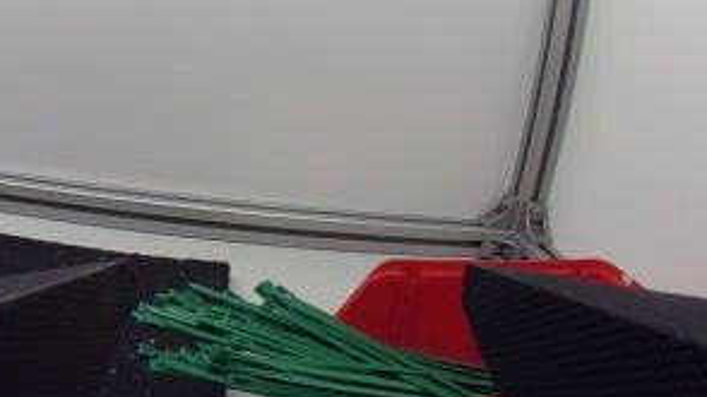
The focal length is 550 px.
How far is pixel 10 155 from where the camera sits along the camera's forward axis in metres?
0.579

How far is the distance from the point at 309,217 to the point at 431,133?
0.183 meters

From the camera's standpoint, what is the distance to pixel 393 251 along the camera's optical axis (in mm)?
668

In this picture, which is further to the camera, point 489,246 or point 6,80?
point 489,246

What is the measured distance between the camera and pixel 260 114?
62.2 centimetres

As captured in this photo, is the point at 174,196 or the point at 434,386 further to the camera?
the point at 174,196

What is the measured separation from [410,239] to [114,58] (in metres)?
0.413

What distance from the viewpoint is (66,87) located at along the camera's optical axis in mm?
565

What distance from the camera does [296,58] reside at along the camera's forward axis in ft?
1.989

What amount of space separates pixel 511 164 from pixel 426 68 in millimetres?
178

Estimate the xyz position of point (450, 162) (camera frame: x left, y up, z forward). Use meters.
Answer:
(-0.124, 0.044, 0.689)

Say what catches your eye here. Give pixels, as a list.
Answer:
- ties (289, 347)

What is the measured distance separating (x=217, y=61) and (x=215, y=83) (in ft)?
0.083

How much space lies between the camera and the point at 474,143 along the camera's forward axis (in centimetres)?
68.5

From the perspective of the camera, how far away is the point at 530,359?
8.4cm

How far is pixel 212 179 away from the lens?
640 millimetres

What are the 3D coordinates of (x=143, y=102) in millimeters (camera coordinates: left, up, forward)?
(242, 108, 590)

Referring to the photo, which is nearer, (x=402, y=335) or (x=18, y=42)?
(x=402, y=335)
